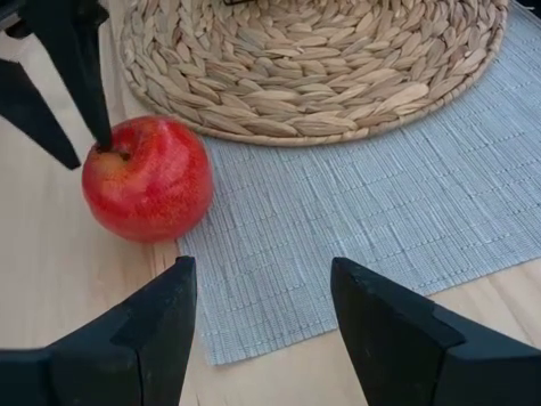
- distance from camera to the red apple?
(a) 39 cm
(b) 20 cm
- b
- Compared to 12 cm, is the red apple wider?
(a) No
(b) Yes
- a
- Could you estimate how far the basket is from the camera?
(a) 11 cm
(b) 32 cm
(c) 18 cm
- b
